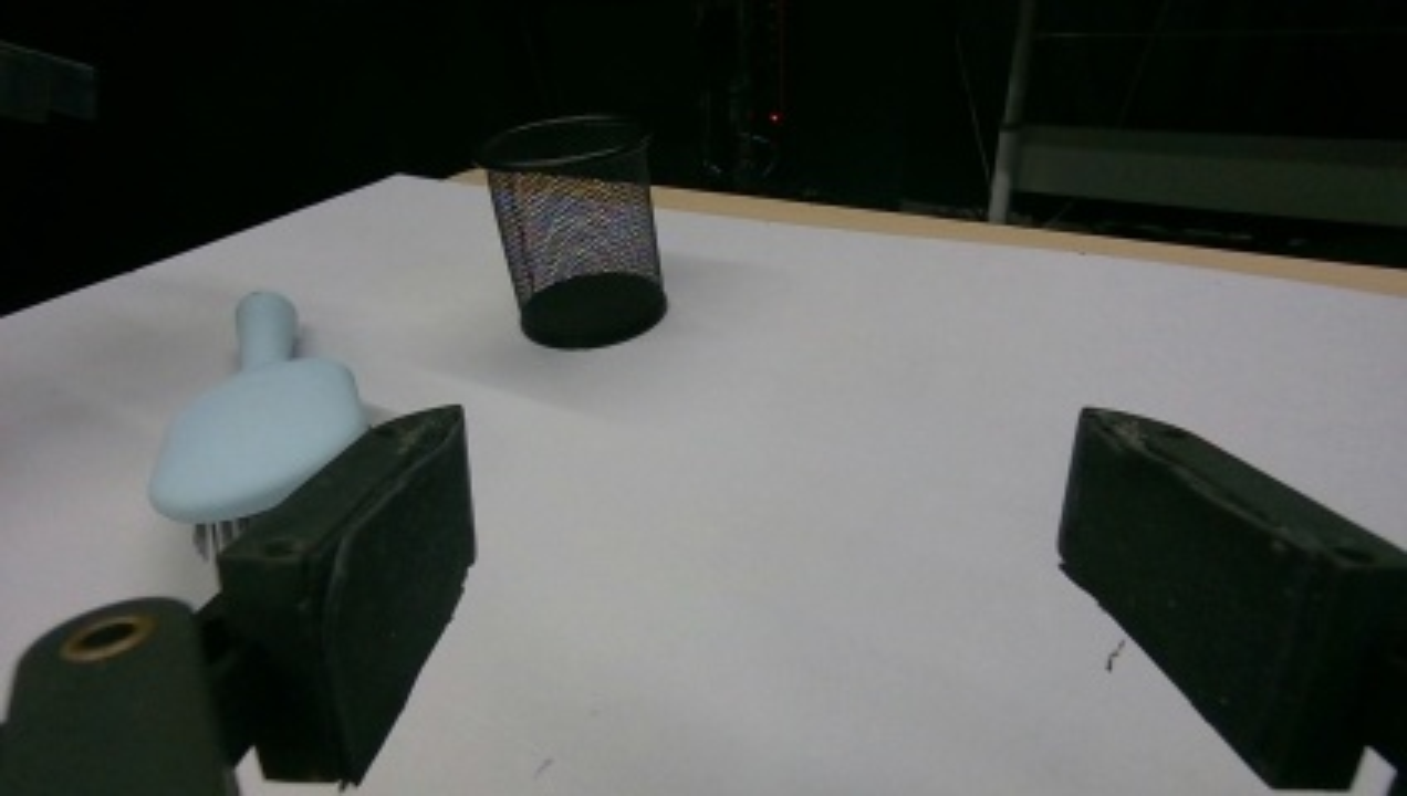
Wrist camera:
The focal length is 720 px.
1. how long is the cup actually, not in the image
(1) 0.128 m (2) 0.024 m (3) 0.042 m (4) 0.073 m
1
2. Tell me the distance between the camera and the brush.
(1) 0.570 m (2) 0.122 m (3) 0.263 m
3
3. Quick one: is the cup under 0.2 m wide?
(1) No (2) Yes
2
